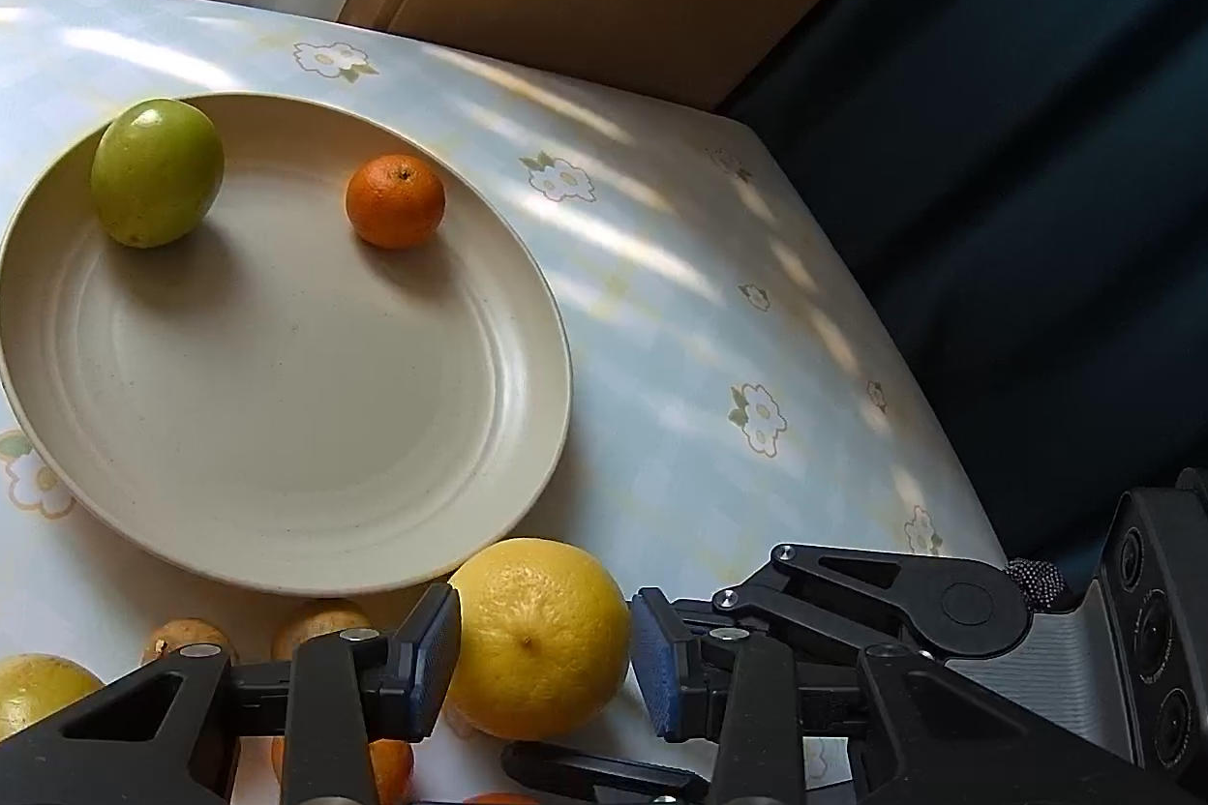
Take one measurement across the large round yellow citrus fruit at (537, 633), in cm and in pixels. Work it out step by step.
Physical span ≈ 4.8 cm
Endpoints: (534, 740), (540, 539)
Span in pixels = √((540 − 534)² + (740 − 539)²) = 201 px
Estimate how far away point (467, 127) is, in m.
0.355
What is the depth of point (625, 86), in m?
0.521
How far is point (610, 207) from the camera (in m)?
0.385
